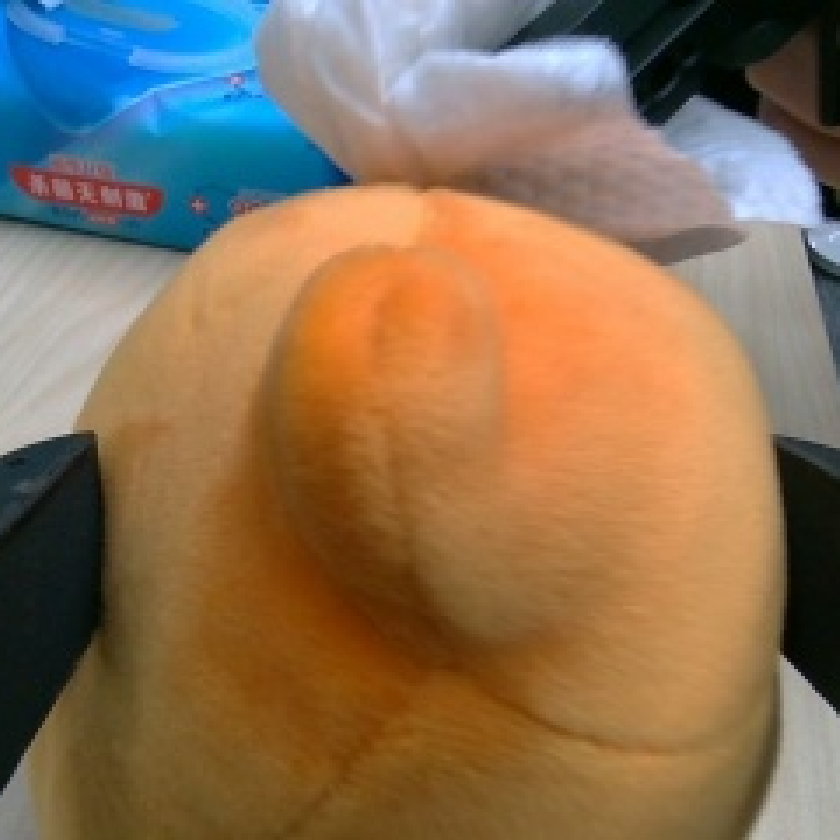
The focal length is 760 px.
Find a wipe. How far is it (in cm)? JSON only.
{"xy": [432, 110], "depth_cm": 9.1}
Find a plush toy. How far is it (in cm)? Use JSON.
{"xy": [435, 642], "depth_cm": 6.8}
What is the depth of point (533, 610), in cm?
6.6
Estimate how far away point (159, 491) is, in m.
0.084
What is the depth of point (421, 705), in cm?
6.8
